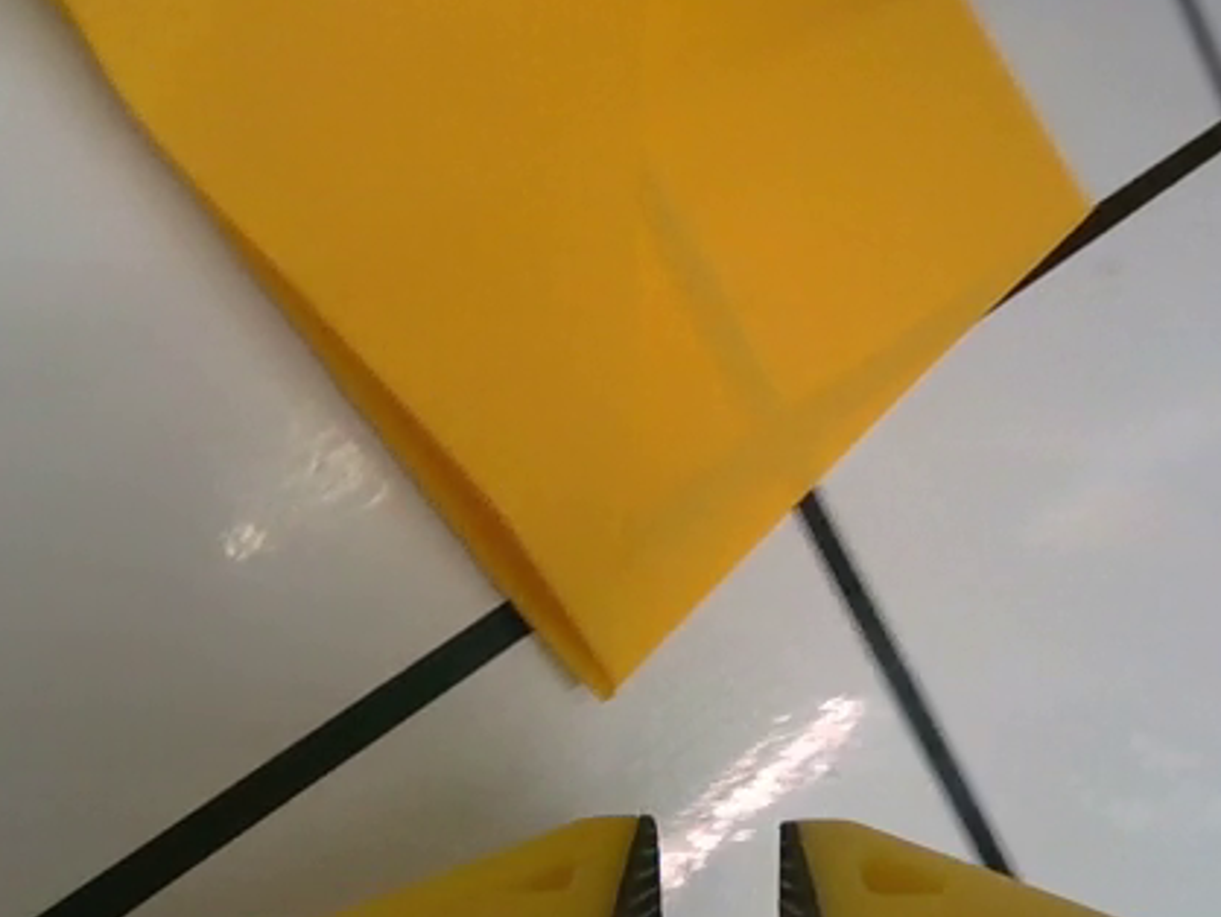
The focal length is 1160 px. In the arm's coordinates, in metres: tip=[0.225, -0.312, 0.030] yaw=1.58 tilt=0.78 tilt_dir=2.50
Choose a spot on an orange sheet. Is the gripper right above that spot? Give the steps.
Orange sheet: at (597, 106)
Where the gripper would land: (598, 825)
Offset right in the image ≈ -0.002 m
Offset up in the image ≈ 0.073 m
Image right, in the arm's axes = (cos(yaw), sin(yaw)) = (cos(1.58), sin(1.58)) = (-0.009, 1.000)
Image up, in the arm's axes = (-sin(yaw), cos(yaw)) = (-1.000, -0.009)
Move = offset right × image right + offset up × image up = -0.002 × (-0.009, 1.000) + 0.073 × (-1.000, -0.009) = (-0.073, -0.003) m
Goal = tip + move = (0.225, -0.312) + (-0.073, -0.003) = (0.152, -0.315) m
Length of the move = √((-0.073)² + (-0.003)²) = 0.073 m
Lined up (within 0.02 m)? 0.073 ≥ 0.02, so no
